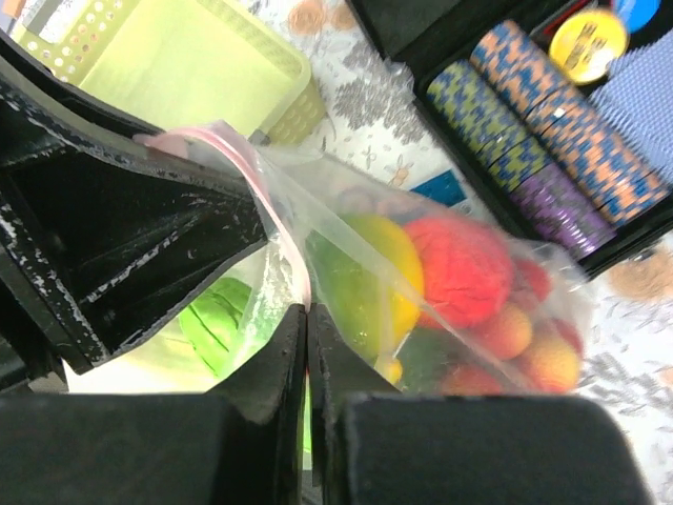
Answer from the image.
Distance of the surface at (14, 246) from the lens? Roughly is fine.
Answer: About 10 cm
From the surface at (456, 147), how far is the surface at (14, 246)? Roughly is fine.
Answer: About 33 cm
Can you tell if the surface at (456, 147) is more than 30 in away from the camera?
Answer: No
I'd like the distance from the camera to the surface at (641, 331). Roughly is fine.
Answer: About 35 cm
